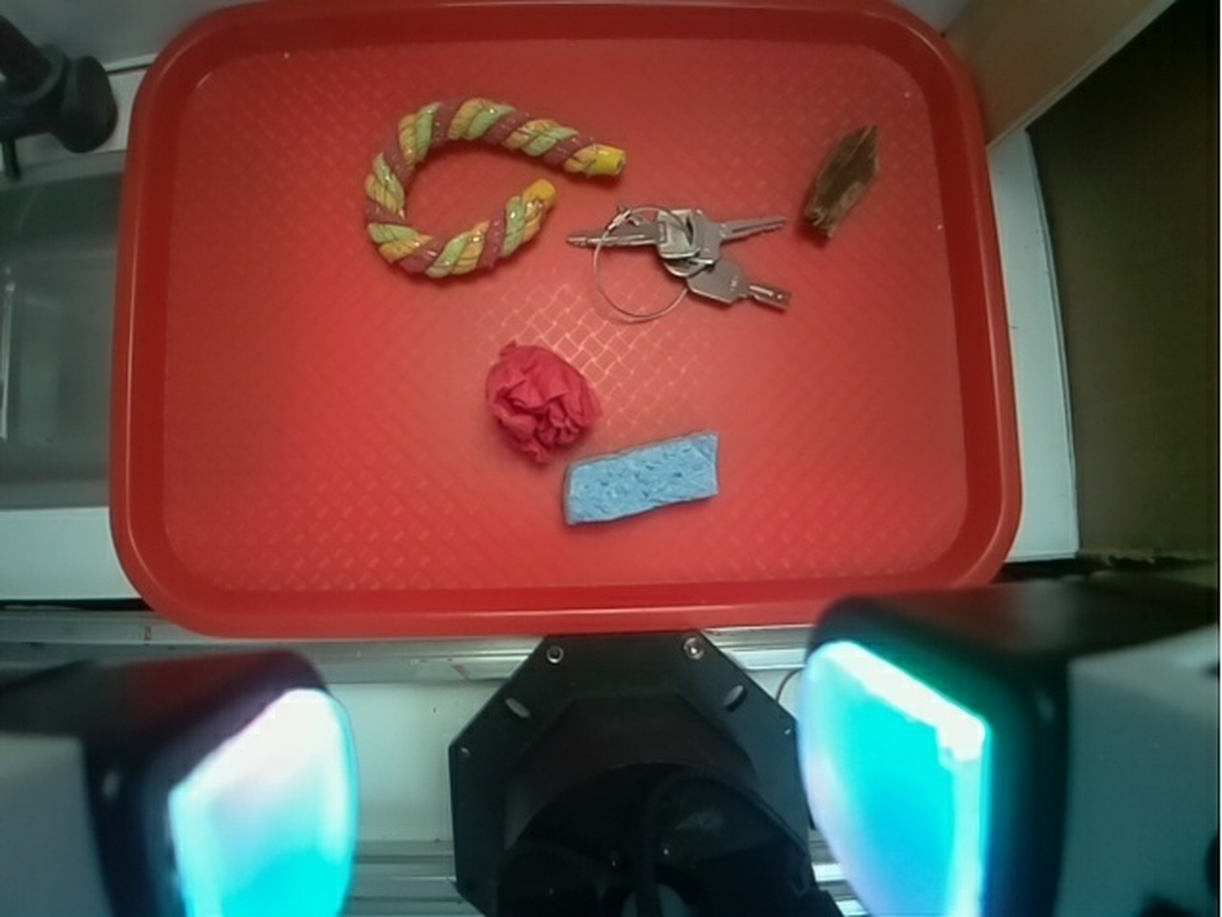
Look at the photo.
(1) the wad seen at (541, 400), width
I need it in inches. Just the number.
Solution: 1.9
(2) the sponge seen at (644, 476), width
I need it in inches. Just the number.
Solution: 1.0
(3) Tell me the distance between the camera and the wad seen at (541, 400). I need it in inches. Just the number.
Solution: 9.8
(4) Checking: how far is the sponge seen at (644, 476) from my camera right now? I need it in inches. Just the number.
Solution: 10.5
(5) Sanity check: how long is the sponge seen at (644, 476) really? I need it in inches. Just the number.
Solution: 2.7
